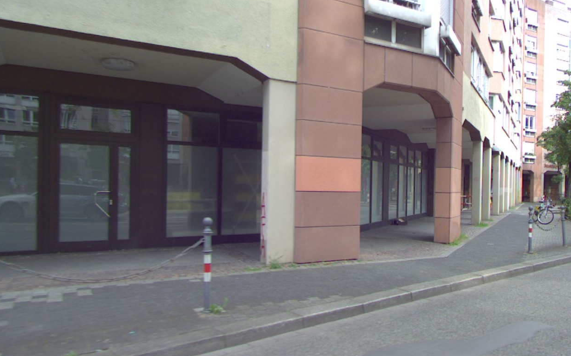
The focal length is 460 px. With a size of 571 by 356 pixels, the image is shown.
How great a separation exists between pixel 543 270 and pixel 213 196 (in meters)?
6.96

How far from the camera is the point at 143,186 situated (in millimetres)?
9670

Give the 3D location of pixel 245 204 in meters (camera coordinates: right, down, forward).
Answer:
(-0.91, 0.61, 10.69)

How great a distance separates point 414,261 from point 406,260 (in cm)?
15

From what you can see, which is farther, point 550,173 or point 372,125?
point 550,173

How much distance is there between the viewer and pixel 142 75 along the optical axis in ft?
31.1

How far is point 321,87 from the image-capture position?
822 cm

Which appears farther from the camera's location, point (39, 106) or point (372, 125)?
point (372, 125)

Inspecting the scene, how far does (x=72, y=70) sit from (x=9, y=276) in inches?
161

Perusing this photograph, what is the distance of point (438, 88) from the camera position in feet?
31.4

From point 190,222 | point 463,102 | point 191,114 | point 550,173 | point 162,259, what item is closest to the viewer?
point 162,259

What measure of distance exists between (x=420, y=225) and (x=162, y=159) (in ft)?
29.8

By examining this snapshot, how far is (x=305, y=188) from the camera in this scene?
8.08m

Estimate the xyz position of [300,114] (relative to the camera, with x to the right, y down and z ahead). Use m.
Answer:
(0.28, -1.07, 8.09)

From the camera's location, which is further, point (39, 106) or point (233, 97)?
point (233, 97)

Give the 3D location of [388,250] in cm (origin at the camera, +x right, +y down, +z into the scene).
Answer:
(218, 147, 953)

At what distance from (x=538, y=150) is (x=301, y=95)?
46.7m

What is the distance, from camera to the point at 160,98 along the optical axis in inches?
385

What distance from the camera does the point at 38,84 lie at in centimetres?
887

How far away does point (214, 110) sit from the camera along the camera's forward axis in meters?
10.4

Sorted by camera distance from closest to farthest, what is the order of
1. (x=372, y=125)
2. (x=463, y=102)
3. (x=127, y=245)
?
(x=127, y=245) → (x=463, y=102) → (x=372, y=125)

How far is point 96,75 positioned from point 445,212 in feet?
27.6

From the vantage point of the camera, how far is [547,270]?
8.42m
